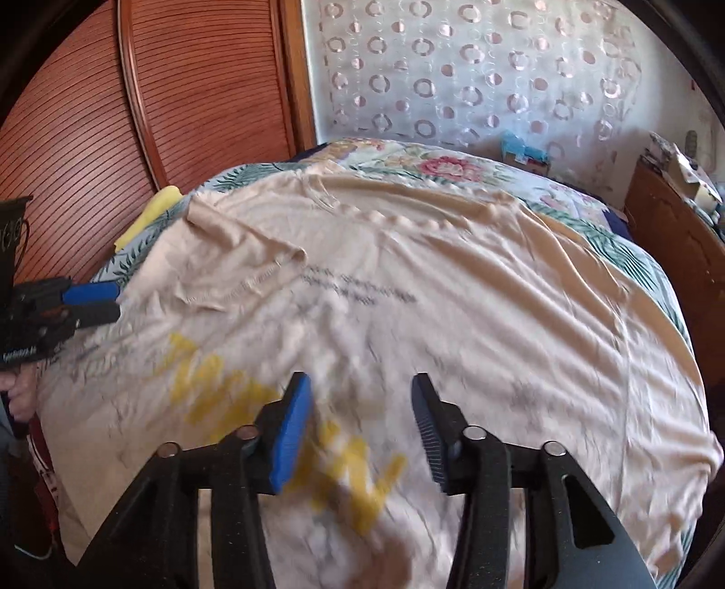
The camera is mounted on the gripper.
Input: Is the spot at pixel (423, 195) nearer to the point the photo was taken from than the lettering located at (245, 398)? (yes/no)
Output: No
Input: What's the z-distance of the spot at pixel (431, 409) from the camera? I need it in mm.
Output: Approximately 90 mm
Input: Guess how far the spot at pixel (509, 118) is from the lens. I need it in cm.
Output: Approximately 129.3 cm
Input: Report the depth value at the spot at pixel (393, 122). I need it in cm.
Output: Approximately 165.5 cm
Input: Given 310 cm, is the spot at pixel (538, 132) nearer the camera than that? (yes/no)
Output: Yes
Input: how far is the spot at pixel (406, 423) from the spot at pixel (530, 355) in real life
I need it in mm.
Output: Approximately 99 mm
